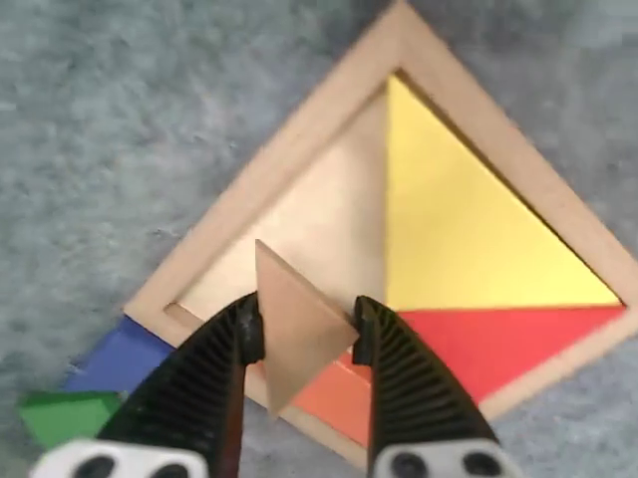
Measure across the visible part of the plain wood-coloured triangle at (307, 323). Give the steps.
Real size ≈ 2.4 cm
Edge pixels: (263, 327), (350, 321)
Size in pixels = √((350 − 263)² + (327 − 321)²) = 87 px
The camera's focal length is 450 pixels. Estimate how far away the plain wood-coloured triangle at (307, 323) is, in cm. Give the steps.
Distance = focal length × real size ÷ size in pixels = 450 × 2.4 ÷ 87 = 12.4 cm
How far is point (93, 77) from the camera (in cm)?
12.0
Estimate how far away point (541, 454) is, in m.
0.204
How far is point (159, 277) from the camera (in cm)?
14.3
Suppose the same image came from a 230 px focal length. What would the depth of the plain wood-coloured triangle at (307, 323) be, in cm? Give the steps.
Distance = focal length × real size ÷ size in pixels = 230 × 2.4 ÷ 87 = 6.3 cm
